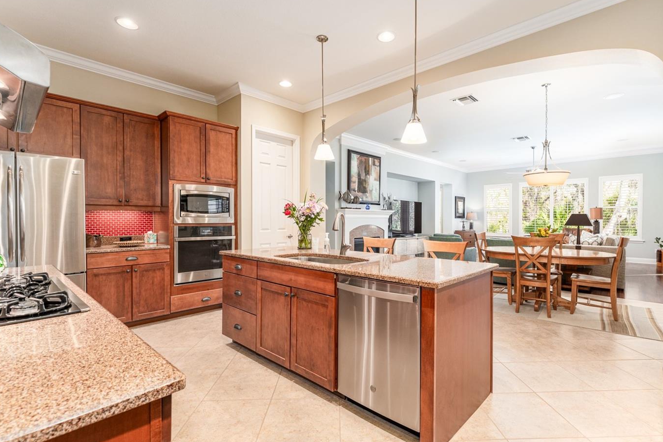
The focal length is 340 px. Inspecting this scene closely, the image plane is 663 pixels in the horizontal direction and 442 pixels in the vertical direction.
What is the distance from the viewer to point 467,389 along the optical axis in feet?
6.33

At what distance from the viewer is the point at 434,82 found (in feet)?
11.5

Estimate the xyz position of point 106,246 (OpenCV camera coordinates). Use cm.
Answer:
(-251, 29, 403)

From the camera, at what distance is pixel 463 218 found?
10606mm

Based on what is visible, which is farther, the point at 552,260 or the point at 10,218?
the point at 552,260

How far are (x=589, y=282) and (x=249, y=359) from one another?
12.8 feet

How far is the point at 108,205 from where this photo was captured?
3879mm

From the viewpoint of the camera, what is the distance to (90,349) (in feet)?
2.85

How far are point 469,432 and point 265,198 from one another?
366cm

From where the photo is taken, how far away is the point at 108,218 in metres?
4.17

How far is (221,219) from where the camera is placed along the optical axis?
14.2 feet

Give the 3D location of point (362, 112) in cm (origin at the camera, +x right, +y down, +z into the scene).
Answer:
(40, -137, 432)

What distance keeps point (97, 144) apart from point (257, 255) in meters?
2.38

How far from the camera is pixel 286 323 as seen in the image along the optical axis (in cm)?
249

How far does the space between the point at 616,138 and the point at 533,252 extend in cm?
377

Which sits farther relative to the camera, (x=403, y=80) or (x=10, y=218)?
(x=403, y=80)

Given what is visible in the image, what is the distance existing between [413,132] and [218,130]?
9.29 ft

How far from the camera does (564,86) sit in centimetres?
421

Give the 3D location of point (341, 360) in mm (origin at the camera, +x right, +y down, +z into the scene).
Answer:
(71, 859, 2101)

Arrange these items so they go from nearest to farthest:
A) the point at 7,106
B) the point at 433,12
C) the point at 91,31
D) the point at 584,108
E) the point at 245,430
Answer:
the point at 7,106
the point at 245,430
the point at 433,12
the point at 91,31
the point at 584,108

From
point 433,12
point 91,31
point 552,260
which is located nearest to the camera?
point 433,12

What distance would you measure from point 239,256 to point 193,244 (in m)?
1.48

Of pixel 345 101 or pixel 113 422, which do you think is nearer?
pixel 113 422
